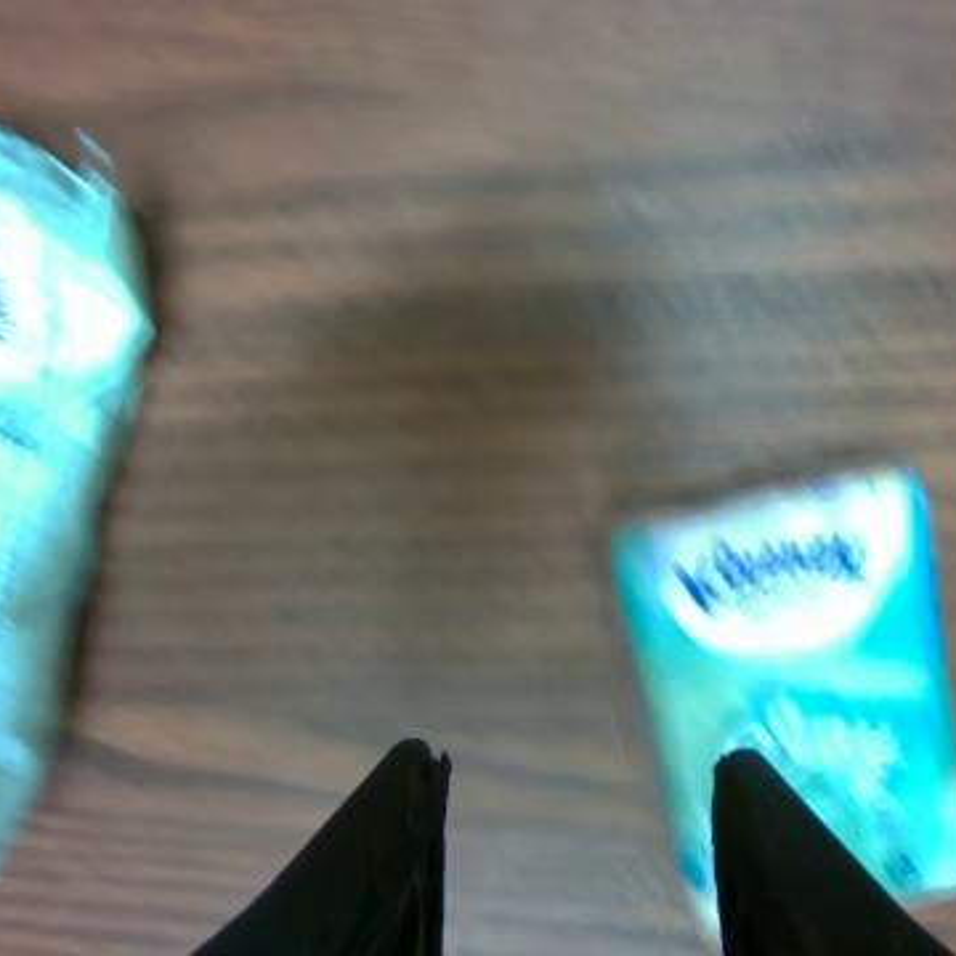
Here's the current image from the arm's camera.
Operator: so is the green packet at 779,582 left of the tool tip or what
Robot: no
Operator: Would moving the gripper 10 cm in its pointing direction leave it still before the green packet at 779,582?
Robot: no
